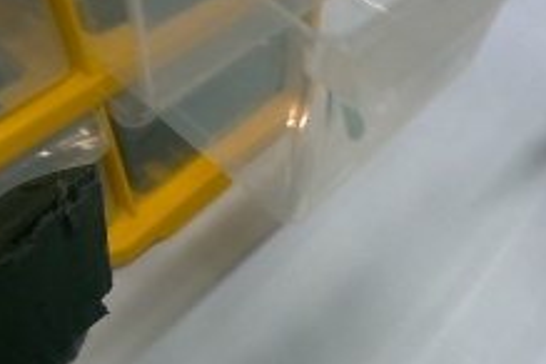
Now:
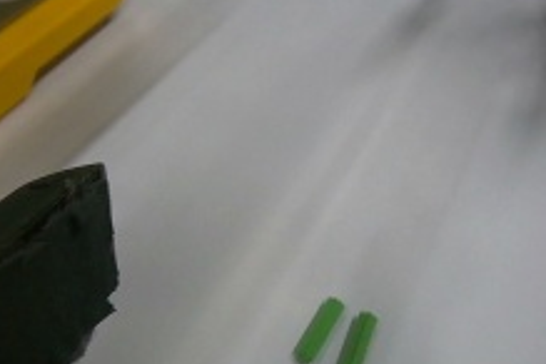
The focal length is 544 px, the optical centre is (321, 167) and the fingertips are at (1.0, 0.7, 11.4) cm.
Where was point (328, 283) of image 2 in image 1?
out of view
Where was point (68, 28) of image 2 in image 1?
[261, 141]
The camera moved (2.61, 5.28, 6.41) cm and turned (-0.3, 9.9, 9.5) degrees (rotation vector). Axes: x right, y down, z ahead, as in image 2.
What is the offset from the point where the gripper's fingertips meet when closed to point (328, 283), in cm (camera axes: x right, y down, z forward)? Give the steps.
Match in image 1: out of view, so can't triangulate
Depth by eye ~ 20.6 cm
Right of the camera = (x - centre x) * depth / focal length = (328 - 321) * 20.6 / 544 = 0.3 cm
Down from the camera = (y - centre y) * depth / focal length = (283 - 167) * 20.6 / 544 = 4.4 cm
Offset = (right, down, depth) - fingertips = (0.3, 4.4, 20.6) - (1.0, 0.7, 11.4) = (-0.7, 3.7, 9.2) cm
Between the fingers? no
